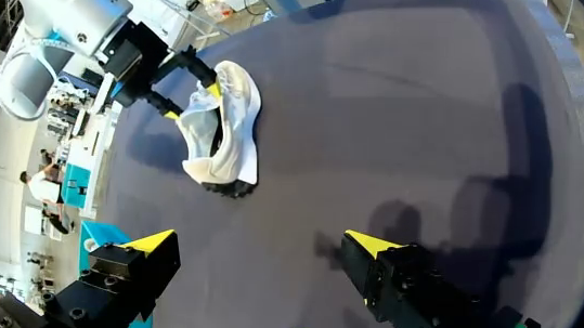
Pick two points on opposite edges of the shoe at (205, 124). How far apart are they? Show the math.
True size ≈ 13.7 cm
Endpoints: (177, 123), (252, 126)
Size in pixels = √((252 - 177)² + (126 - 123)²) = 75 px
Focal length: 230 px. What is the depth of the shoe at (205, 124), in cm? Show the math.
Depth = focal length · true size / size in pixels = 230 · 13.7 / 75 = 42.0 cm
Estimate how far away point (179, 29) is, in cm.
293.3
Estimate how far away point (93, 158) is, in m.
1.333
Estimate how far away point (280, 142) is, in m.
0.395
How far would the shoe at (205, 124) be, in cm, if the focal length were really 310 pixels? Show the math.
Depth = focal length · true size / size in pixels = 310 · 13.7 / 75 = 56.6 cm
